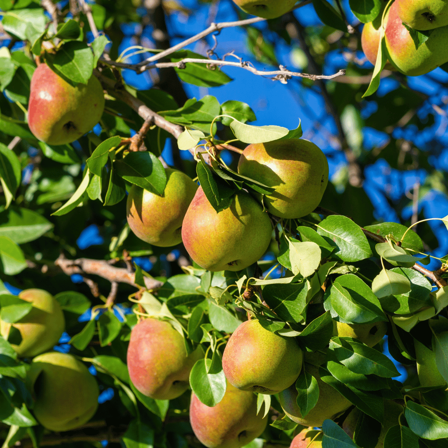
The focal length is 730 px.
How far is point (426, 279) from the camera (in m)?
0.564
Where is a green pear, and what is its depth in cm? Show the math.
Pixel: (288, 174)
Edge pixels: (246, 146), (321, 198)
Size in the image = √((321 − 246)² + (198 − 146)²) = 91 px
Real size ≈ 7.4 cm
Depth = focal length × real size / size in the image = 730 × 7.4 / 91 = 59.4 cm
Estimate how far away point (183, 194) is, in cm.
66.9
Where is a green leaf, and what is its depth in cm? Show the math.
Pixel: (362, 358)
Edge pixels: (330, 342), (399, 374)
Size in the image = √((399 − 330)² + (374 − 342)²) = 76 px
Real size ≈ 5.8 cm
Depth = focal length × real size / size in the image = 730 × 5.8 / 76 = 55.7 cm
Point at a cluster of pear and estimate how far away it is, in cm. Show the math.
Pixel: (243, 213)
Edge pixels: (139, 237), (327, 170)
Size in the image = √((327 − 139)² + (237 − 170)²) = 200 px
Real size ≈ 16.4 cm
Depth = focal length × real size / size in the image = 730 × 16.4 / 200 = 59.9 cm
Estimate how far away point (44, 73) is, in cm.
73.4
